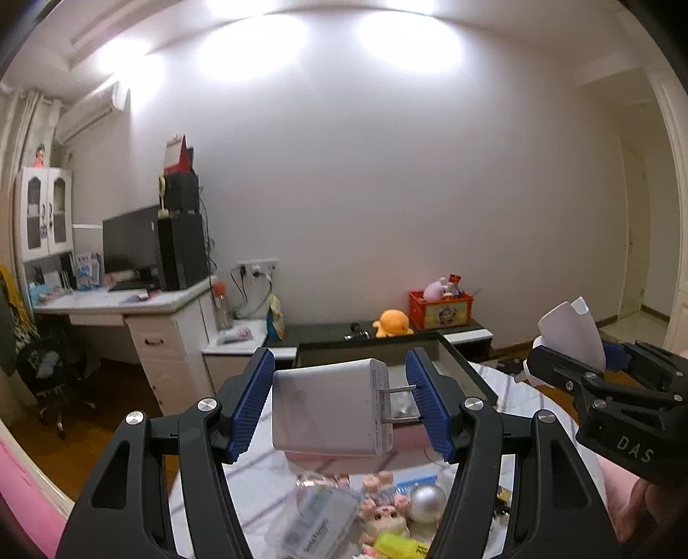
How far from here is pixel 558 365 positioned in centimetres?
10.2

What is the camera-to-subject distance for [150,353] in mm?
958

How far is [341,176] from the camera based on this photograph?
135.6 cm

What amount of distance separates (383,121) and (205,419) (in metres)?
1.589

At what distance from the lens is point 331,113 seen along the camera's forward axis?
1.272 meters

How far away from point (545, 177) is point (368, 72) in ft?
4.704

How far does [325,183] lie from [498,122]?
1.268 m

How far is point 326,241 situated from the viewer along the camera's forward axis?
1431mm

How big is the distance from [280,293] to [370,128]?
1071mm

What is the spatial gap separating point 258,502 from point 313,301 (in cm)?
130.3

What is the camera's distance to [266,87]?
121.2 cm

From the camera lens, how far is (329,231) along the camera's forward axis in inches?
55.84

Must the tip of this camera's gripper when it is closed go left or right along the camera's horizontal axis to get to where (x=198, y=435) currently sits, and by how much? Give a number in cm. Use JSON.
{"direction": "left", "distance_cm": 3.7}

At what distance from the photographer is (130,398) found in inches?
49.37

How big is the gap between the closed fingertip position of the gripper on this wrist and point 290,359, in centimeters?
110.1

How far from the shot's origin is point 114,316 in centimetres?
90.3

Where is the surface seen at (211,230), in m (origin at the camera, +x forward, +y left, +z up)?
(1.385, 0.727, 0.302)

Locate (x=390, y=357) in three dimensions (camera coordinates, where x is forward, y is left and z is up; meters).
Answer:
(0.491, -0.102, -0.144)

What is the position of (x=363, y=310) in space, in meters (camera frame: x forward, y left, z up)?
(1.524, -0.147, -0.156)

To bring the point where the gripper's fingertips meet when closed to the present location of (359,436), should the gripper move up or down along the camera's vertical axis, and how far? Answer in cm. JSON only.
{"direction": "down", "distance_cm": 2.2}

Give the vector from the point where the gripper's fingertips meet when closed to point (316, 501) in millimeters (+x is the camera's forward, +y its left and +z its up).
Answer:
(36, 18, -149)

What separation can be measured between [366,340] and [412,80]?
159.7 centimetres
